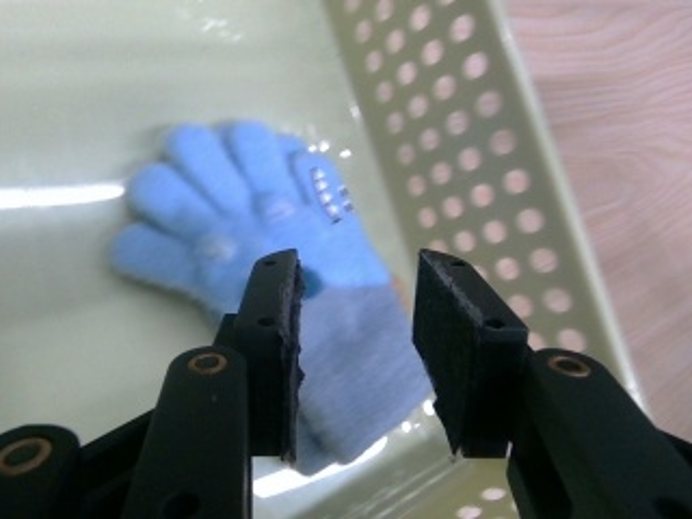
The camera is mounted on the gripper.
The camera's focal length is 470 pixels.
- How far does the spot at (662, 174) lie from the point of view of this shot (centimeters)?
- 36.2 cm
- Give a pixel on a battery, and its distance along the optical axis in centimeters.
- no battery in view
